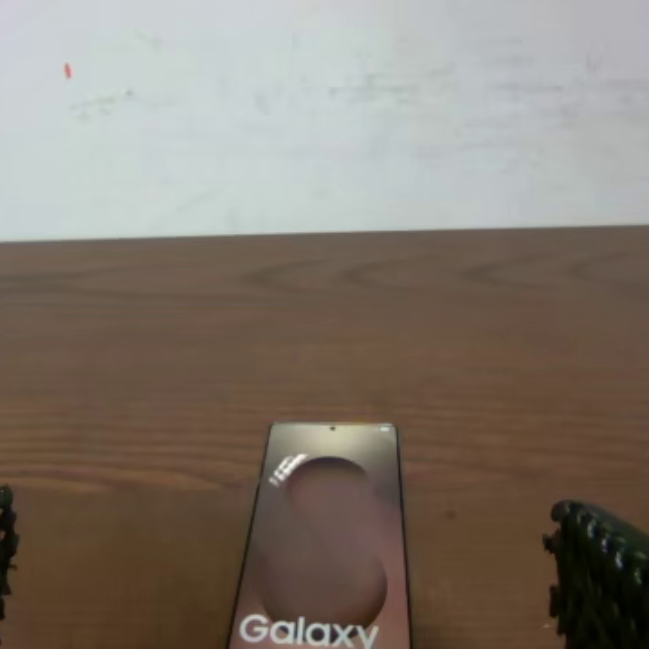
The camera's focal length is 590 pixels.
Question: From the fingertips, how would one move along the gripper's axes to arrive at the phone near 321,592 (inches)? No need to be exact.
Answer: That's 0 inches to the right, 6 inches down and 4 inches forward.

